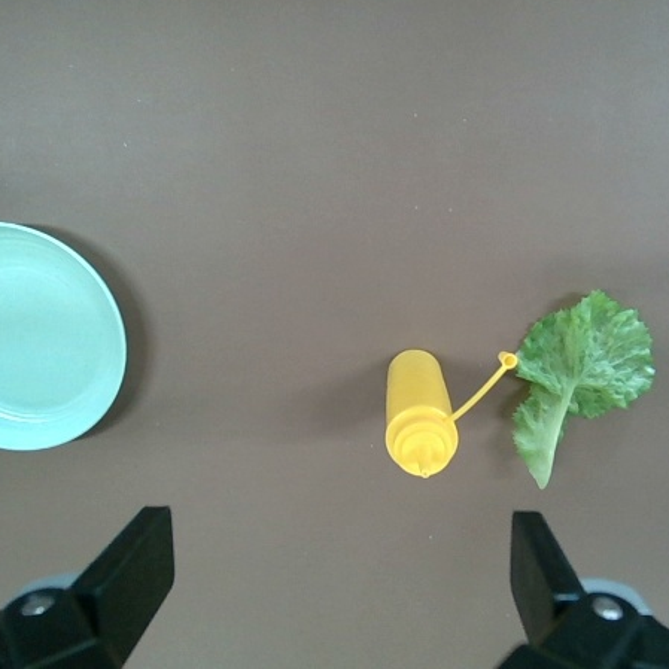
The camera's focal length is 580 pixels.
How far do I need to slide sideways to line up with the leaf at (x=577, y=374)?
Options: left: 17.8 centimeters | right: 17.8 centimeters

right: 17.8 centimeters

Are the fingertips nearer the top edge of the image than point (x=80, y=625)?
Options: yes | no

yes

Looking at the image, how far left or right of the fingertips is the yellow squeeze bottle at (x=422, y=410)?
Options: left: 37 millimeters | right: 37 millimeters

right: 37 millimeters

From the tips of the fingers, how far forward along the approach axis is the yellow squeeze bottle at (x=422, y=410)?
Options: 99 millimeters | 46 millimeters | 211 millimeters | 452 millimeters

211 millimeters

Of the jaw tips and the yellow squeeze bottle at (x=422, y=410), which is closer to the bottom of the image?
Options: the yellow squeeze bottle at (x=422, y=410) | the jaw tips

the jaw tips

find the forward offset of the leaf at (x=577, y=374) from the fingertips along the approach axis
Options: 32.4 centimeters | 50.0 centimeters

32.4 centimeters

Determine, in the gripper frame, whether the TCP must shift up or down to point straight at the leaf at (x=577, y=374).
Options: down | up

down

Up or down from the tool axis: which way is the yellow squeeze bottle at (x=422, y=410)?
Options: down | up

down

